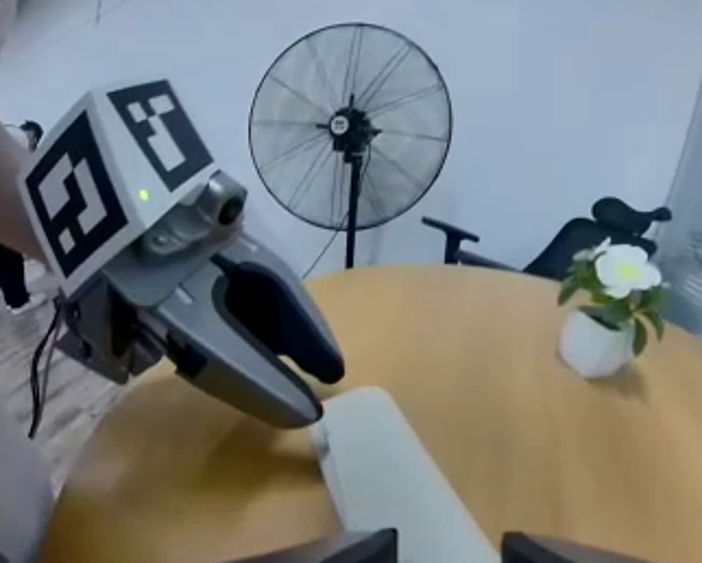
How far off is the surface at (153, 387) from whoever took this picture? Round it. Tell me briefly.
Depth: 27 cm.
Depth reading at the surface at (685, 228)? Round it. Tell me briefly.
Somewhere near 83 cm.
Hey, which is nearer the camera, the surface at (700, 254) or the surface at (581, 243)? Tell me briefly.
The surface at (700, 254) is the nearer one.
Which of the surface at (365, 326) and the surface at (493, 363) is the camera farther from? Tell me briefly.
It would be the surface at (365, 326).
